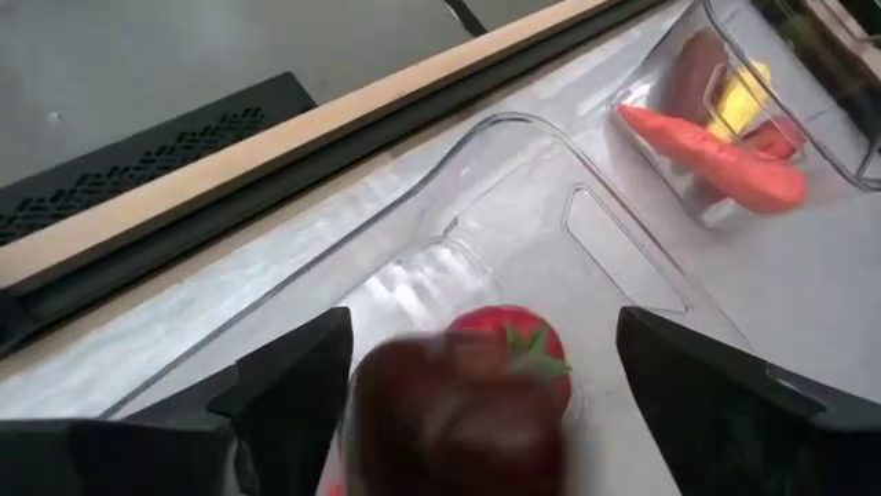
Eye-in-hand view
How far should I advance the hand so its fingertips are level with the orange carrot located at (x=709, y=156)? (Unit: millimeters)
246 millimeters

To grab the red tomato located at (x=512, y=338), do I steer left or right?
Right

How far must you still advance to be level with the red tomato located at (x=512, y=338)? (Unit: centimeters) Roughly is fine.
8 centimeters

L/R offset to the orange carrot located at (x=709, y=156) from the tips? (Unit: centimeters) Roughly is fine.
Right: 19 centimeters

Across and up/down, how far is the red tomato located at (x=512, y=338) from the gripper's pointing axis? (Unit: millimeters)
Right: 21 millimeters, down: 53 millimeters

